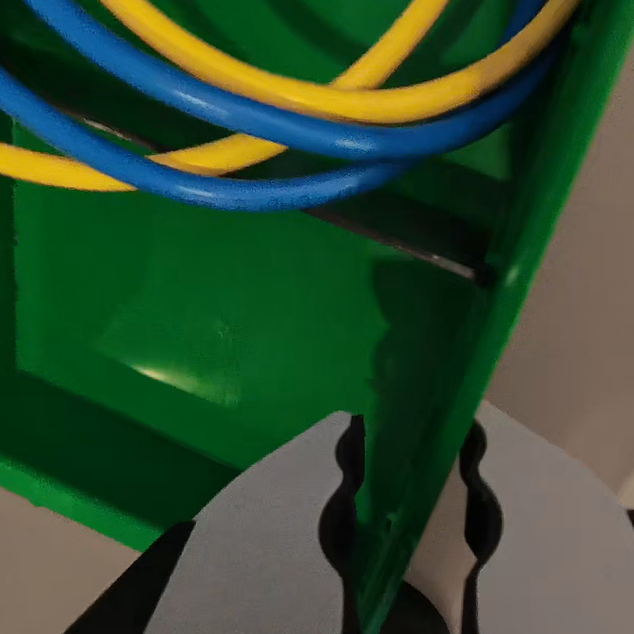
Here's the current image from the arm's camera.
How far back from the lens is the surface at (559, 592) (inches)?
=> About 2.7 inches.
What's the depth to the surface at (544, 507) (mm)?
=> Close to 88 millimetres.
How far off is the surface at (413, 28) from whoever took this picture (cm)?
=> Roughly 13.5 centimetres.
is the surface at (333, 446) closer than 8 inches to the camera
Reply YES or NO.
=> YES
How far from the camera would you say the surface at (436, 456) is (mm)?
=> That's 116 millimetres.
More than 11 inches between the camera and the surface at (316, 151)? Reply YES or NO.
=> NO
